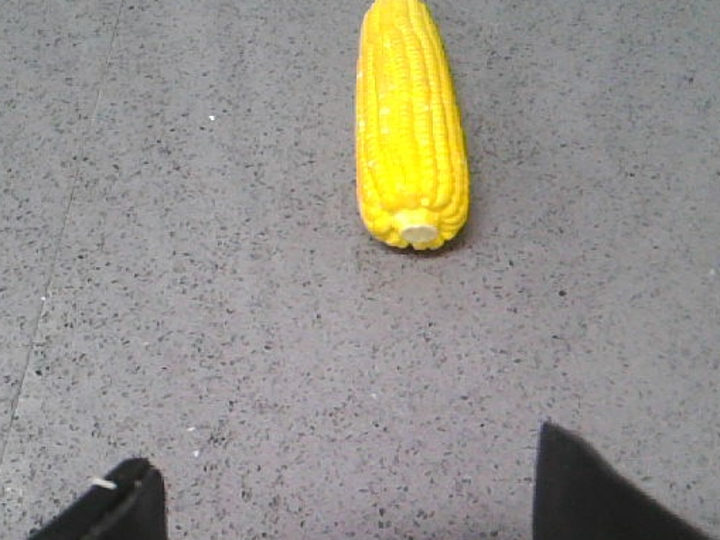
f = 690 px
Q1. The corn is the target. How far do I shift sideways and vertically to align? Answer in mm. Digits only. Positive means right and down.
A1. (26, -35)

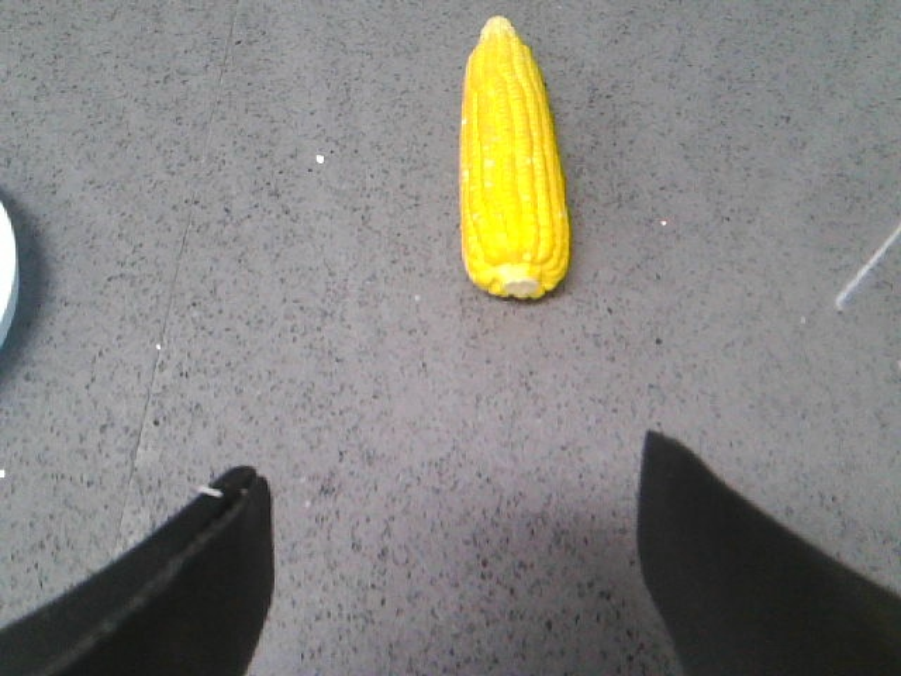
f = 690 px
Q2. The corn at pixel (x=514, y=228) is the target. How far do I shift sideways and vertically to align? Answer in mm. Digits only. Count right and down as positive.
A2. (26, -1)

